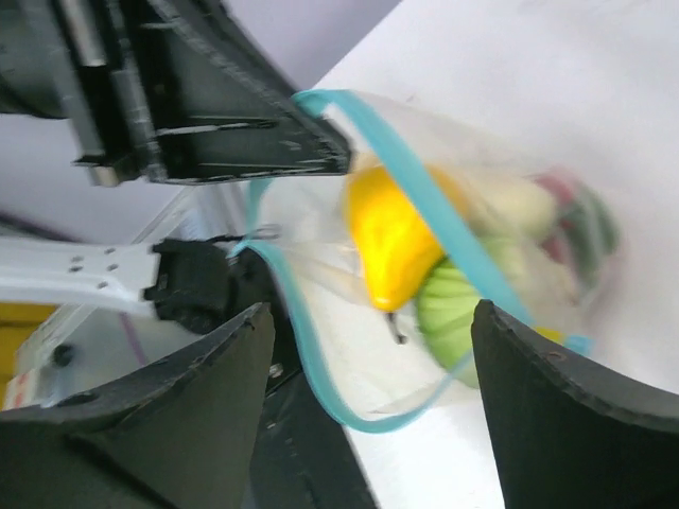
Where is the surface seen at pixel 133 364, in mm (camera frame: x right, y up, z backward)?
(-296, -159, -682)

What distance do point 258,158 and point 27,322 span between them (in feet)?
7.970

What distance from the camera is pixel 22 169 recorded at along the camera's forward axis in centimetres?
66.6

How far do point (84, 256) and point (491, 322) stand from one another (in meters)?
0.435

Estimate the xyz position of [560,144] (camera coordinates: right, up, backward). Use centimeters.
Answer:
(20.6, 10.2, -41.0)

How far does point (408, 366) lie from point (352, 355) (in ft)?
0.214

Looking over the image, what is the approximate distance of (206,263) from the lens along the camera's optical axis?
0.478 metres

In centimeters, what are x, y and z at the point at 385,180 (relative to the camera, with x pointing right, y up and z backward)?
(2.6, 4.1, -25.7)

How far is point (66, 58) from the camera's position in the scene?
0.568ft

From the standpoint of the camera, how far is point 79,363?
76.8cm

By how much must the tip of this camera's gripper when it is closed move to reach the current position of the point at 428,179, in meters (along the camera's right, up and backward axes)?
(0.028, 0.052, -0.051)

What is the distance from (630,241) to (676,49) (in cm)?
18.5

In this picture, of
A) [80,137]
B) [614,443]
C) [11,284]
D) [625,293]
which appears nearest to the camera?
[614,443]

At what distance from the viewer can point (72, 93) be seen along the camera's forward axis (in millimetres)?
180

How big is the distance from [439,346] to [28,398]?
2.543 feet

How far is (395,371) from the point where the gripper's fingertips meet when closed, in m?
0.297

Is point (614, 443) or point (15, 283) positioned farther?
point (15, 283)

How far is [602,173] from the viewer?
0.379m

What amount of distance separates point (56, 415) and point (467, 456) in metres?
0.360

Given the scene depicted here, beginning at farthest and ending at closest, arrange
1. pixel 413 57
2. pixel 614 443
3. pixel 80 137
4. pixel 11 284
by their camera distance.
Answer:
pixel 413 57 > pixel 11 284 > pixel 80 137 > pixel 614 443

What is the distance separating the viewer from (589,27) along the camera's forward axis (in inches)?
17.23

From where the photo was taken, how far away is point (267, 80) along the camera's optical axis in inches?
7.35

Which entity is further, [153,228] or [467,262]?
[153,228]

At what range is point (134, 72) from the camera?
0.597 feet

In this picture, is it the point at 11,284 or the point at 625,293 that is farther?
the point at 11,284

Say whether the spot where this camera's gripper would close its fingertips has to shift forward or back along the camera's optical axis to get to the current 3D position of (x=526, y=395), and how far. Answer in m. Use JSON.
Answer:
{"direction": "back", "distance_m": 0.057}

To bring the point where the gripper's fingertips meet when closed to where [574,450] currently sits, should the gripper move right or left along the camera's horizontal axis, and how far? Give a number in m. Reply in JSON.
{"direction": "right", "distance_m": 0.027}
